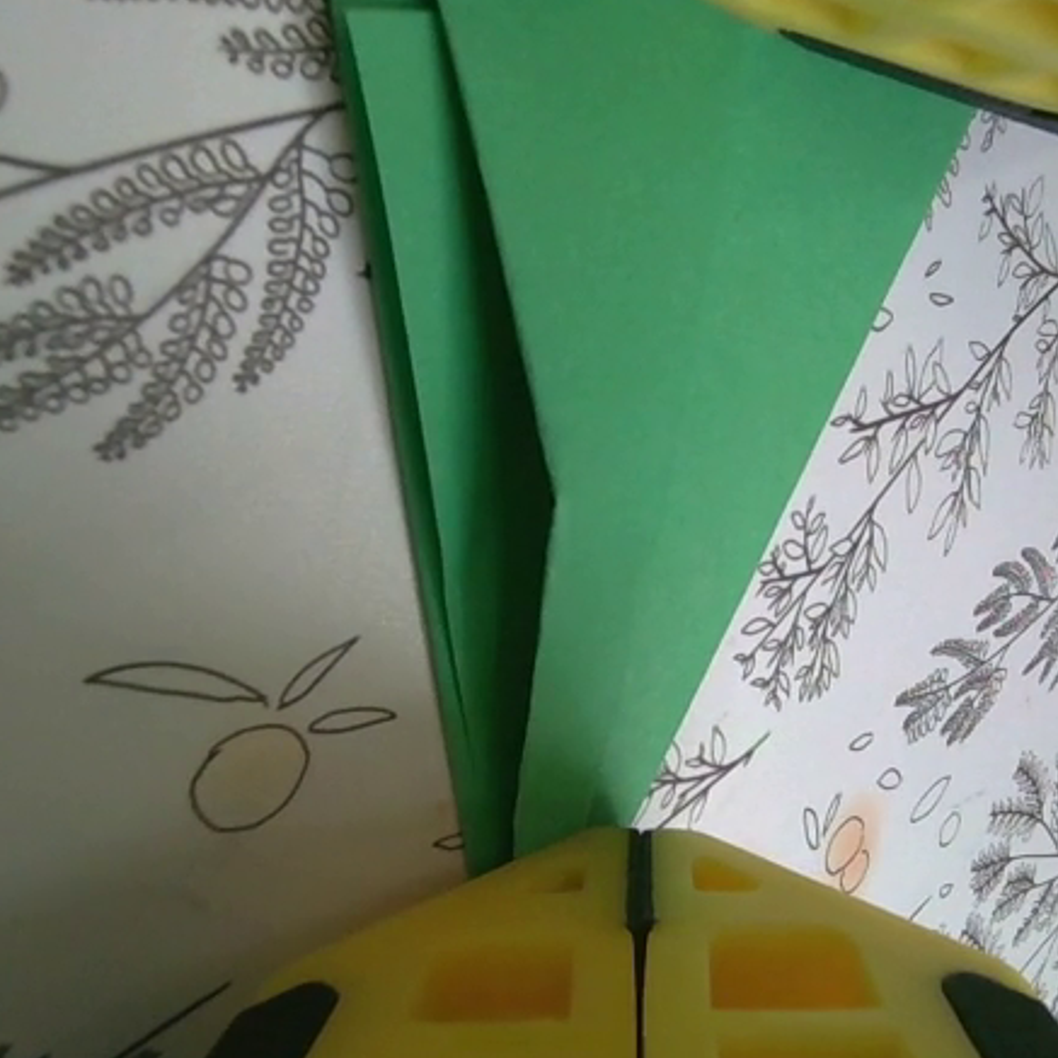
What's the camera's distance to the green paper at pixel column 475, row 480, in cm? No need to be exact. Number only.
8
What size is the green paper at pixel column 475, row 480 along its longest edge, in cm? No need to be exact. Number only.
6
